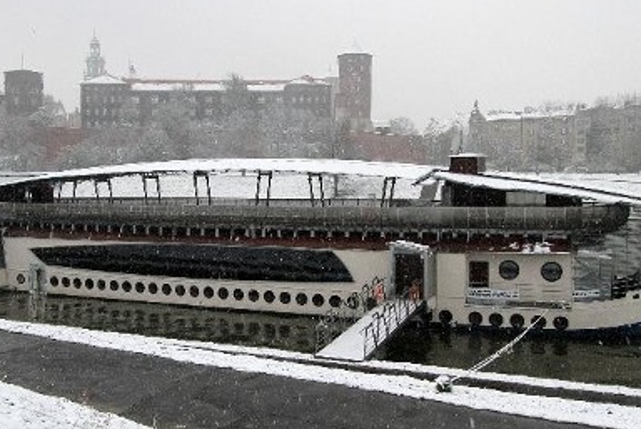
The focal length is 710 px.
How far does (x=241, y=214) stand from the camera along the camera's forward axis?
34831 mm

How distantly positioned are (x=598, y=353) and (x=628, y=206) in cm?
642

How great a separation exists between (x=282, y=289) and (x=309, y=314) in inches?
70.0

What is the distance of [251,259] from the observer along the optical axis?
34.8 m

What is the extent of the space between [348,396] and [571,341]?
16.9 m

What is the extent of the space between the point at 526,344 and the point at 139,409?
19.0 m

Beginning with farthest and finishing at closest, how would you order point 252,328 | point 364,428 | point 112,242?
point 112,242
point 252,328
point 364,428

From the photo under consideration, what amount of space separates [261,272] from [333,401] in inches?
760

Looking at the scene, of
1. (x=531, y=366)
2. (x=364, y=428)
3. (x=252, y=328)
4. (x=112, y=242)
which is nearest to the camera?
(x=364, y=428)

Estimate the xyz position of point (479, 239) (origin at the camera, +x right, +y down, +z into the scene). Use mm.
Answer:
(6819, 1097, 30998)

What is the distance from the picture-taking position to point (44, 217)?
39.9m

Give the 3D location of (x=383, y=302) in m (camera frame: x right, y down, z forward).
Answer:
(2.68, 3.84, 30.80)

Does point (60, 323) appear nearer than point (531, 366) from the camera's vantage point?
No

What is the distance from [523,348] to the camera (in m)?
28.9

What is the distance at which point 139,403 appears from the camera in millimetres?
15106

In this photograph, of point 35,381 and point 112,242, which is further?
point 112,242

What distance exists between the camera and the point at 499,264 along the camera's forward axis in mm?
30898

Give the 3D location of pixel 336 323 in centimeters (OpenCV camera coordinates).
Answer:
(70, 494, 3218)

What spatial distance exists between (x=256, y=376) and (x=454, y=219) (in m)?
15.9

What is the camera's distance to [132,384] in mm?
16384

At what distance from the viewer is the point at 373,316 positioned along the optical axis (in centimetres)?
2742

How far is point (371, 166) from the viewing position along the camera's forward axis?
3550cm

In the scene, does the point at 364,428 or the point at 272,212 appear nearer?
the point at 364,428
